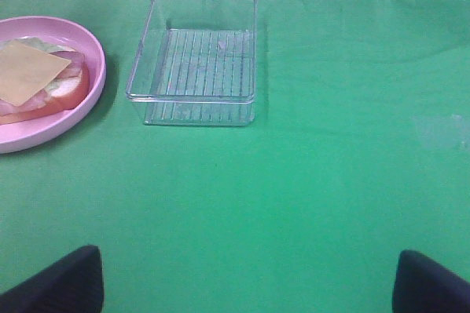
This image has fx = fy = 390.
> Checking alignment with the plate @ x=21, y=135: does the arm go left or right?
left
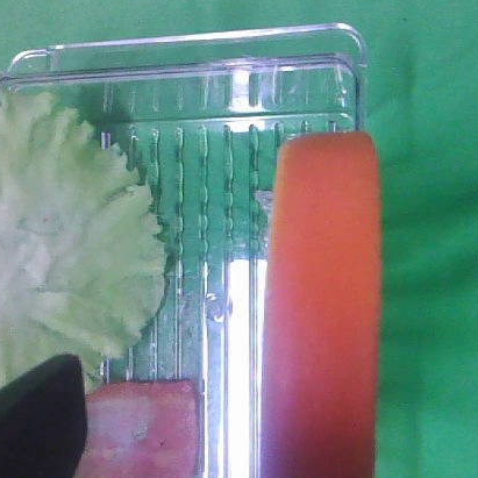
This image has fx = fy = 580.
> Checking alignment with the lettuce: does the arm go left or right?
left
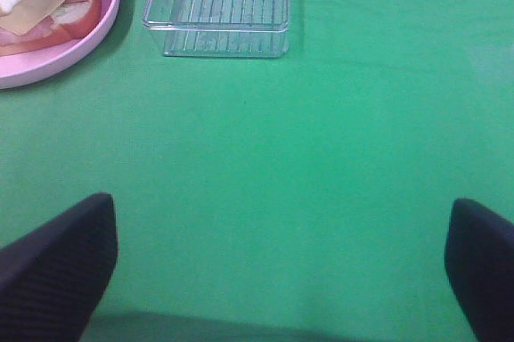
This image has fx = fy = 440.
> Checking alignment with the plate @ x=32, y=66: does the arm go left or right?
left
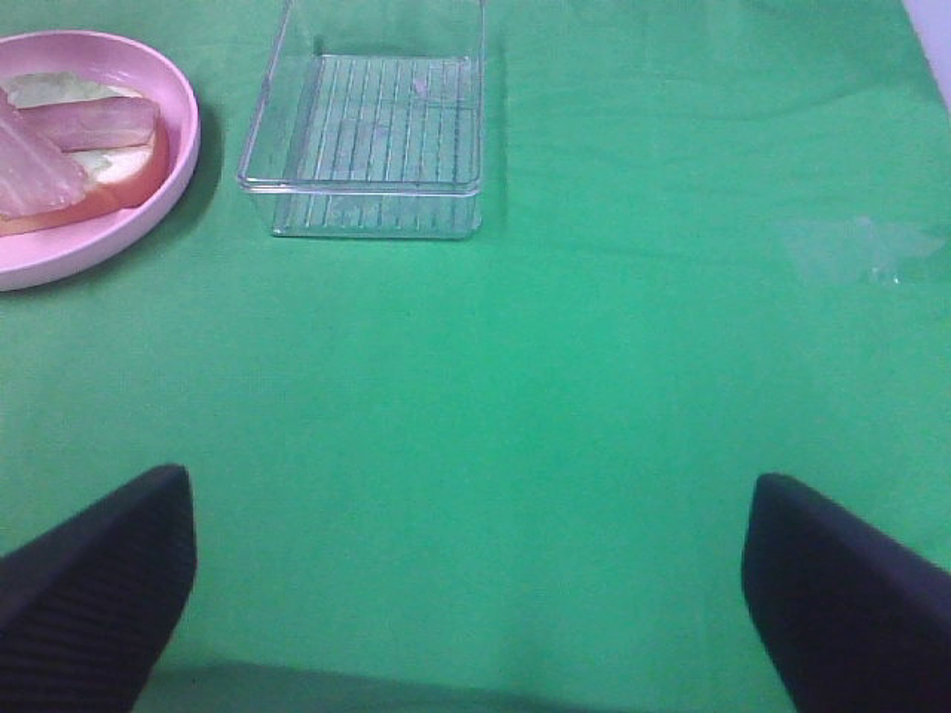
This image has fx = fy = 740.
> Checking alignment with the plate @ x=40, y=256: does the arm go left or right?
left
